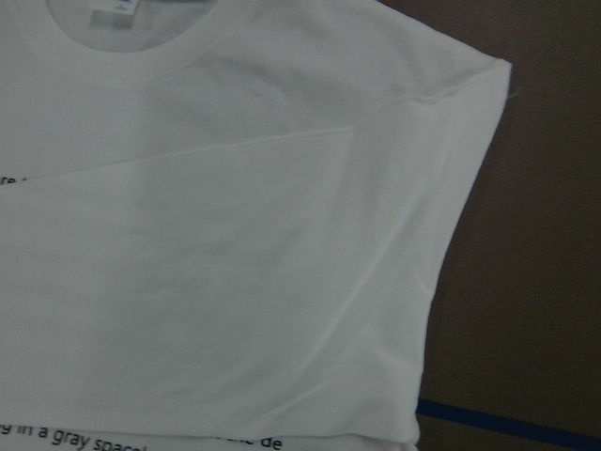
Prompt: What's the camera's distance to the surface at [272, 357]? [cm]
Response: Roughly 28.0 cm.

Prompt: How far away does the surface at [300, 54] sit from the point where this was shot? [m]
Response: Roughly 0.301 m.

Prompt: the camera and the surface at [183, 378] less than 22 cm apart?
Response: Nope.

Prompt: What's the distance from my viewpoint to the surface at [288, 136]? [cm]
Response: Roughly 29.6 cm.

